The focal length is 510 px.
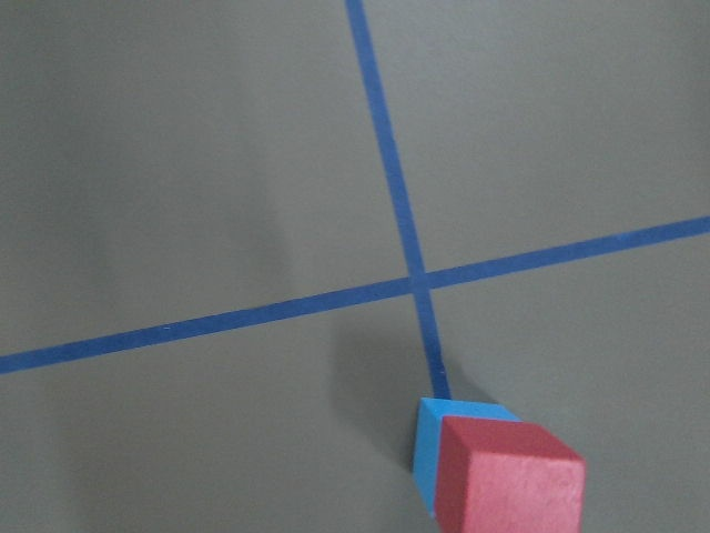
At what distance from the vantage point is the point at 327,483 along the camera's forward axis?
0.999ft

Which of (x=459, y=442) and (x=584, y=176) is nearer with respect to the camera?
(x=459, y=442)

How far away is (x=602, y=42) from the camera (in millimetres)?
304

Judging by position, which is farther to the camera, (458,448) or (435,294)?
(435,294)

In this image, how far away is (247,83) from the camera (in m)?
0.29

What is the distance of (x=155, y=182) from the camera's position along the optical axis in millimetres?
294

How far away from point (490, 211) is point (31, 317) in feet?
0.89

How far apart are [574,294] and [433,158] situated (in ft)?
0.39

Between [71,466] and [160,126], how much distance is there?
7.98 inches

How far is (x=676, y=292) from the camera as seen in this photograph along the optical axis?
313 millimetres

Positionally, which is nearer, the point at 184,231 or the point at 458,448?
the point at 458,448

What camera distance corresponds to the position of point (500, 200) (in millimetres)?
305

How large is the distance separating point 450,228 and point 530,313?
0.231 feet

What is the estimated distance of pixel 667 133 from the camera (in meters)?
0.31

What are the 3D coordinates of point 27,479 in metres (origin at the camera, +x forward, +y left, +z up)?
(0.296, 0.189, -0.122)

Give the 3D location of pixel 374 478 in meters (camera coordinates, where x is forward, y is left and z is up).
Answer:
(0.306, -0.012, -0.124)

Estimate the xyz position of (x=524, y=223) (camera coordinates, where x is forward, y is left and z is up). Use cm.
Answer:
(30.6, -10.1, 2.7)

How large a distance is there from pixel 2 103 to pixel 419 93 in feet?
0.78

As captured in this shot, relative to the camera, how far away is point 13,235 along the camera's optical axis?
0.29 metres

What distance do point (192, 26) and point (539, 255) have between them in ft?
0.79

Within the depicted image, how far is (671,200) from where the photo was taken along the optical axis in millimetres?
310
